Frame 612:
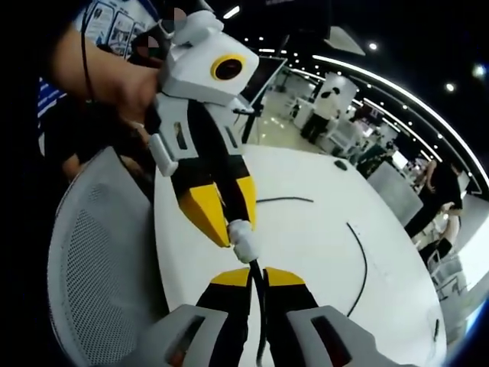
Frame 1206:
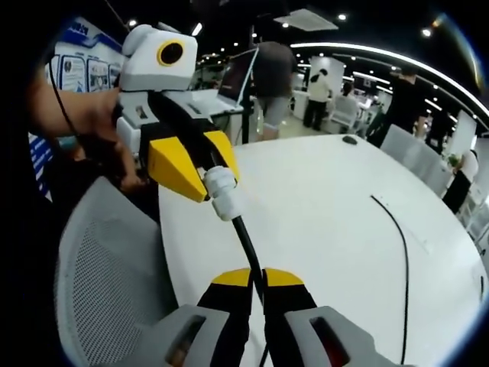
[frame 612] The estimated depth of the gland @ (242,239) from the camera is 4 in.
